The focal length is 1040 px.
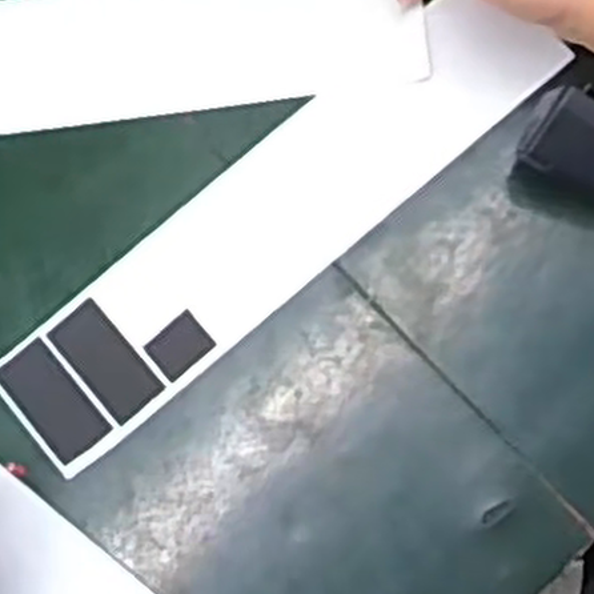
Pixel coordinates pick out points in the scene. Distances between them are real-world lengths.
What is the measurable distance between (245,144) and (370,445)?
5.34 inches

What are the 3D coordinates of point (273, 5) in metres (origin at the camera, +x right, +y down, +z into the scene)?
(-0.009, -0.122, 0.445)

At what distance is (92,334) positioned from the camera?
1.426ft

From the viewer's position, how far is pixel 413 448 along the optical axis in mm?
411

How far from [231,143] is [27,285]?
0.338ft

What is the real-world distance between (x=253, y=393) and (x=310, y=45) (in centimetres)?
14.7

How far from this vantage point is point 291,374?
422mm

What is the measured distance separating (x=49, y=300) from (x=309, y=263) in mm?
109

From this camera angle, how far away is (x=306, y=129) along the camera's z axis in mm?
435

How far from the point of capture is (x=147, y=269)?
1.433ft

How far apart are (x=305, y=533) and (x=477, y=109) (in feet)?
0.61

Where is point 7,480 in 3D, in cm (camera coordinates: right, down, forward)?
(-11.6, 7.4, 42.7)

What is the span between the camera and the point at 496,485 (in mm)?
406

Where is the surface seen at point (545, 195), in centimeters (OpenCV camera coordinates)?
(10.2, -4.1, 42.0)

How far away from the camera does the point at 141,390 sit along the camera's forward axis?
428 millimetres

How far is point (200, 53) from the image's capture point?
448mm

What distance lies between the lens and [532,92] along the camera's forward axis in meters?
0.42

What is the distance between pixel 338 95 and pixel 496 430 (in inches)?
6.00
